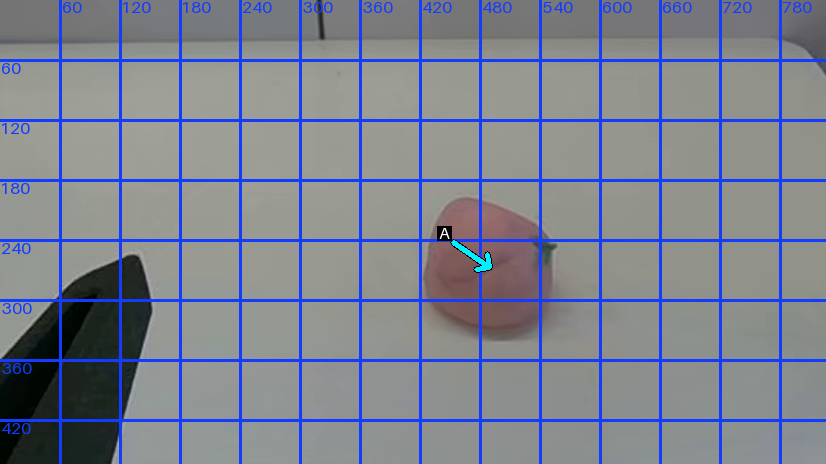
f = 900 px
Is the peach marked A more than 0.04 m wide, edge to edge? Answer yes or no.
Yes
